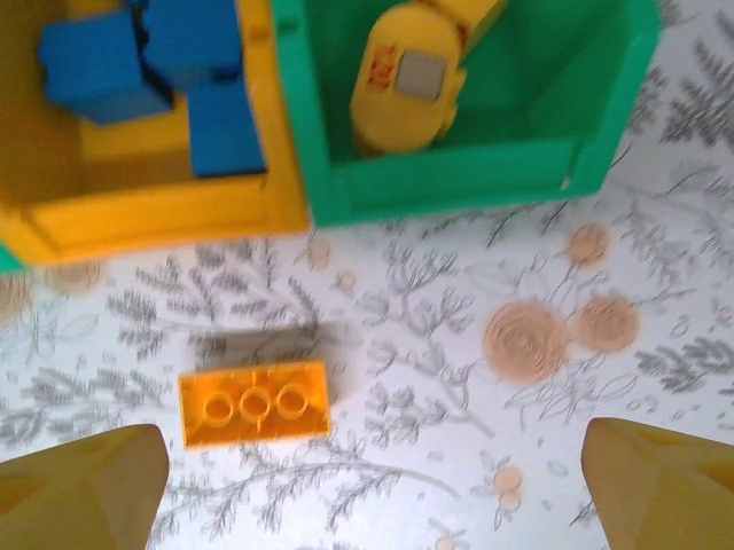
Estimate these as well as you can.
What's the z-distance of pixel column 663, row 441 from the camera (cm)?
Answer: 7.8 cm
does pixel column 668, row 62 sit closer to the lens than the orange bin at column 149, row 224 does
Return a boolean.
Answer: false
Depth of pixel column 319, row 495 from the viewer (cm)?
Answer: 21.1 cm
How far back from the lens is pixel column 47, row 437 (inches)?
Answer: 8.4 in
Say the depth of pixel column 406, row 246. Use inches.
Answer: 8.5 in
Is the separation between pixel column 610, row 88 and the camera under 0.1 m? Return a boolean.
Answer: false
